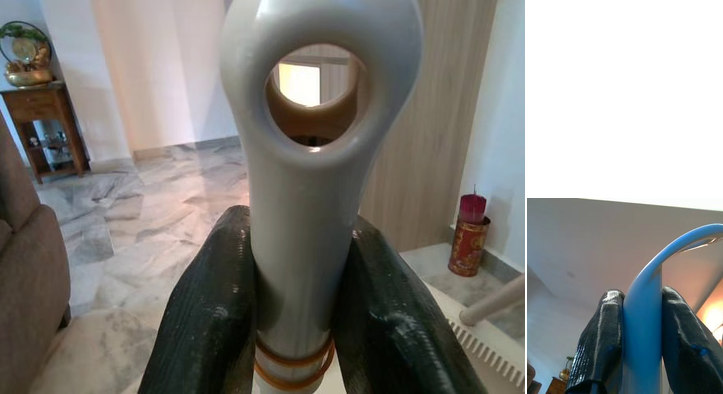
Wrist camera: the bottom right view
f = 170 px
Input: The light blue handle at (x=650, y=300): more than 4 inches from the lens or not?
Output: nope
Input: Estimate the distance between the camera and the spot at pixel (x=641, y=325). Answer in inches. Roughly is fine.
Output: 3
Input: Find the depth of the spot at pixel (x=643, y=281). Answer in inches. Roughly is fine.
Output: 3
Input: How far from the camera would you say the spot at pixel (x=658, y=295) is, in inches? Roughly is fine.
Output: 3
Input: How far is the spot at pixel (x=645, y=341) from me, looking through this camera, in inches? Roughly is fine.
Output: 3
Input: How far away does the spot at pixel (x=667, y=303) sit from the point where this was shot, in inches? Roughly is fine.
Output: 3
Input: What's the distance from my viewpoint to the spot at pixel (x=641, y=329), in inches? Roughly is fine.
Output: 3
